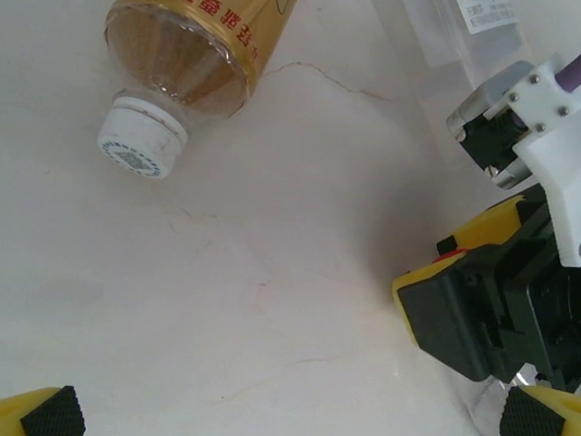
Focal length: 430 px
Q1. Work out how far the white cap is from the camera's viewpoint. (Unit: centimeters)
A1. 15.4 cm

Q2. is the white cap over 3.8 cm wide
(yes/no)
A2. No

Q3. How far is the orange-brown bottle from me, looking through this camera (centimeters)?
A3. 15.7 cm

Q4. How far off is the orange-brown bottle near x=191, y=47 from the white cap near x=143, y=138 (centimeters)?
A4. 3.8 cm

